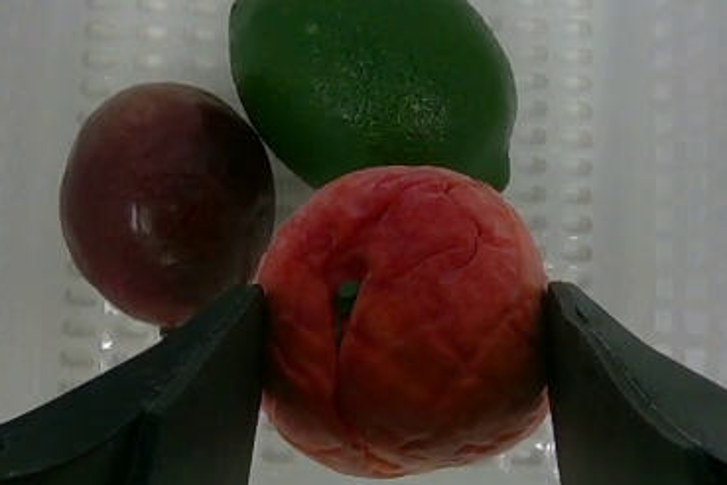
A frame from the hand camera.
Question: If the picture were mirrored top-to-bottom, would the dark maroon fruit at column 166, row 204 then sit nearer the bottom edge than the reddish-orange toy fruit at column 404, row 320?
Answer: yes

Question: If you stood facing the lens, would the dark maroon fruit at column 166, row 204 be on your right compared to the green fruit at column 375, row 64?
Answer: yes

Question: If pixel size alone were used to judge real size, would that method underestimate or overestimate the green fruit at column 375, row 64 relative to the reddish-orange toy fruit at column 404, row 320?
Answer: underestimate

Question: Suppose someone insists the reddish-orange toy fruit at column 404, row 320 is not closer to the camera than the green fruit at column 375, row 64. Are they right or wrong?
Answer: wrong

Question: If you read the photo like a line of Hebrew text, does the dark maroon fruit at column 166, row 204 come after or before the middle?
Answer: after

